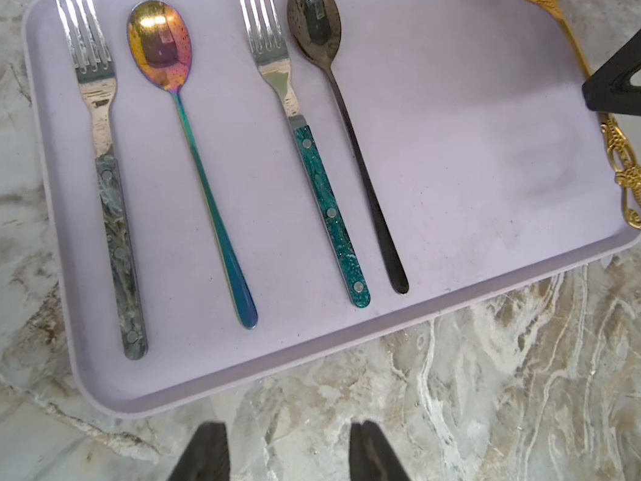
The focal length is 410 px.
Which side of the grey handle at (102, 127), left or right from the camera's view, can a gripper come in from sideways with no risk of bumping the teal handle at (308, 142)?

left

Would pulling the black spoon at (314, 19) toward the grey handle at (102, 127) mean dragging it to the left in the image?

yes

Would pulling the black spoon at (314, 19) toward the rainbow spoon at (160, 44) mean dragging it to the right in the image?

no

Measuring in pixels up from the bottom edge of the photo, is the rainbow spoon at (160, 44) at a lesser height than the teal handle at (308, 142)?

no

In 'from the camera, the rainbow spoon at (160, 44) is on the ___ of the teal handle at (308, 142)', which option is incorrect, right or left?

right

